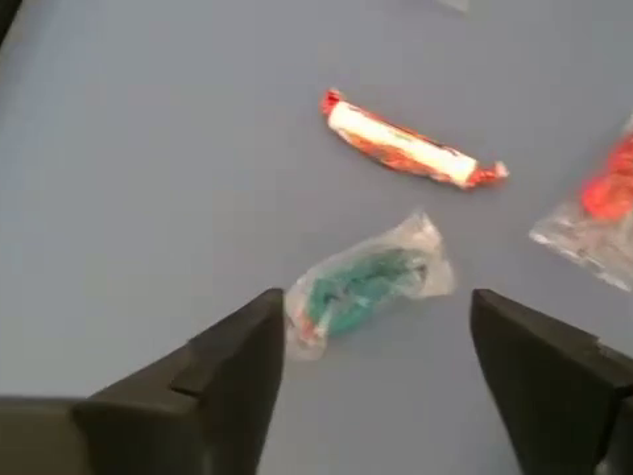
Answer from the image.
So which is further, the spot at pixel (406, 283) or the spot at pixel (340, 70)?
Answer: the spot at pixel (340, 70)
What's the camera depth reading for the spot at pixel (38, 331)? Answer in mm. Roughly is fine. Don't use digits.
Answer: one hundred eighty-seven millimetres
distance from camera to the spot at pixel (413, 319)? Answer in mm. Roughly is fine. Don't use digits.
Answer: one hundred sixty-three millimetres
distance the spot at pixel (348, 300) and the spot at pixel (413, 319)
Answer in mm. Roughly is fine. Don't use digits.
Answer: twenty-six millimetres
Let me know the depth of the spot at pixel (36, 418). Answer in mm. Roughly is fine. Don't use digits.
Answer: thirty-six millimetres
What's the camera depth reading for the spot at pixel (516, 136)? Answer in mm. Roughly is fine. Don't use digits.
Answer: one hundred seventy-two millimetres
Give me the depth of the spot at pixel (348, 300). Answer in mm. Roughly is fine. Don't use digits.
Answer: one hundred sixty-eight millimetres
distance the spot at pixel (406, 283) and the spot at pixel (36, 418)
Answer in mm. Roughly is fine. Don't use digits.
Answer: one hundred forty-three millimetres
